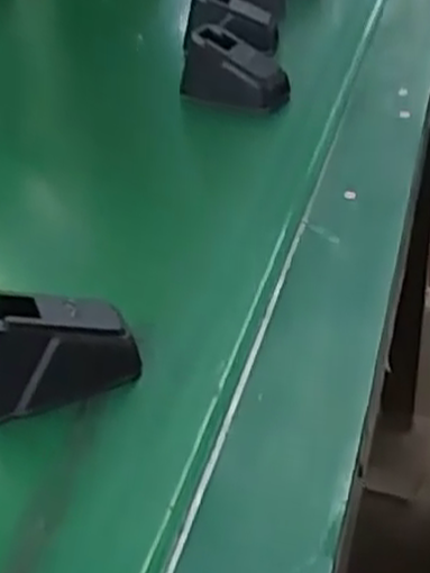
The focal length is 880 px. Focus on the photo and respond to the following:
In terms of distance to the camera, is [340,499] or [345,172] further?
[345,172]

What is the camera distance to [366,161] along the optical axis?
0.502m

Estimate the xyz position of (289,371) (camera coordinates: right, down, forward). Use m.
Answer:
(0.031, 0.035, 0.358)

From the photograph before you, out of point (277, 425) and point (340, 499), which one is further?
point (277, 425)

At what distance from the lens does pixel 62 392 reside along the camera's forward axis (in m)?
0.356

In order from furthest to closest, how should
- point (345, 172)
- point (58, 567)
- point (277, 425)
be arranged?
1. point (345, 172)
2. point (277, 425)
3. point (58, 567)

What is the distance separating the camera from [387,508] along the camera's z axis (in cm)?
118.5

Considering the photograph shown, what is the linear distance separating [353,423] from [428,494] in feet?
3.059

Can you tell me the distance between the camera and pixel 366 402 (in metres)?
0.344

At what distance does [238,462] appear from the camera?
31.8cm

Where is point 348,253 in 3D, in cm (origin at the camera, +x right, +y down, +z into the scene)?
(6.7, -1.6, 43.6)

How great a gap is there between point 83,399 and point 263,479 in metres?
0.089

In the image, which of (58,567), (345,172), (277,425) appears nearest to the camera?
(58,567)

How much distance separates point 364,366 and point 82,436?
0.387 feet

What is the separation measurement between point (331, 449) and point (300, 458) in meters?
0.013

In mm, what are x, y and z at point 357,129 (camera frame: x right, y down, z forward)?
(86, -94, 531)

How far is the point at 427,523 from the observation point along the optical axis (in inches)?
46.67

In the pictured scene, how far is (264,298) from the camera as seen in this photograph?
406 mm

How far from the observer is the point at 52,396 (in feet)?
1.164

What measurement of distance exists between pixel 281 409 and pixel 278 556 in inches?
2.85

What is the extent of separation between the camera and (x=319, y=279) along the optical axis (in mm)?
417

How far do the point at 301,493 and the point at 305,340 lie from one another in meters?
0.085
